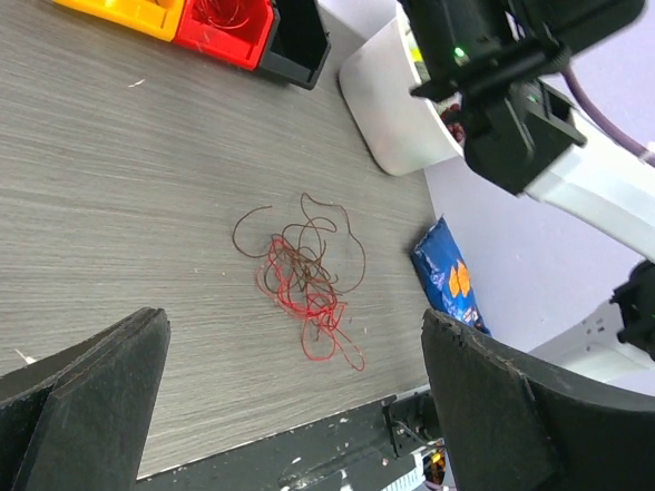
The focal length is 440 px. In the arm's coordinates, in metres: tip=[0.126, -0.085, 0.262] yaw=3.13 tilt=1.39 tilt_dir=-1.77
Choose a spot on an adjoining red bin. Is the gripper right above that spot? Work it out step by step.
Adjoining red bin: pixel (205, 28)
Going straight down, the gripper lands at: (40, 399)
Offset right in the picture ≈ 0.059 m
Offset up in the picture ≈ 0.394 m
Picture right, in the arm's axes = (cos(yaw), sin(yaw)) = (cos(3.13), sin(3.13)) = (-1.000, 0.012)
Picture up, in the arm's axes = (-sin(yaw), cos(yaw)) = (-0.012, -1.000)
Move = offset right · picture right + offset up · picture up = 0.059 · (-1.000, 0.012) + 0.394 · (-0.012, -1.000) = (-0.064, -0.393) m
Target = tip + move = (0.126, -0.085) + (-0.064, -0.393) = (0.062, -0.478) m
Length of the move = √((-0.064)² + (-0.393)²) = 0.398 m
Lined up (within 0.02 m)? 0.398 ≥ 0.02, so no
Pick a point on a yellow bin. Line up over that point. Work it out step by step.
Yellow bin: pixel (153, 17)
Going straight down, the gripper lands at: (40, 399)
Offset right in the picture ≈ 0.005 m
Offset up in the picture ≈ 0.364 m
Picture right, in the arm's axes = (cos(yaw), sin(yaw)) = (cos(3.13), sin(3.13)) = (-1.000, 0.012)
Picture up, in the arm's axes = (-sin(yaw), cos(yaw)) = (-0.012, -1.000)
Move = offset right · picture right + offset up · picture up = 0.005 · (-1.000, 0.012) + 0.364 · (-0.012, -1.000) = (-0.009, -0.364) m
Target = tip + move = (0.126, -0.085) + (-0.009, -0.364) = (0.117, -0.449) m
Length of the move = √((-0.009)² + (-0.364)²) = 0.364 m
Lined up before moving (within 0.02 m)? 0.364 ≥ 0.02, so no
